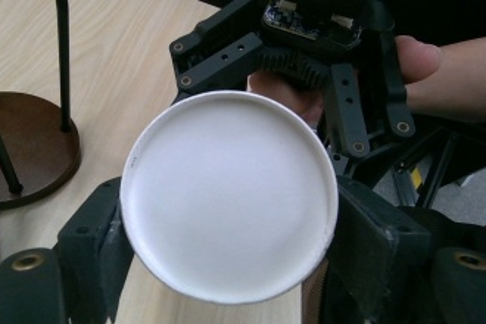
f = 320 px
Input: the white paper cup at 229,193, width
Tell me briefly.
Output: Around 0.055 meters, I'd say.
Input: Find the depth of the white paper cup at 229,193. Tell me briefly.
Output: Roughly 0.084 meters from the viewpoint.
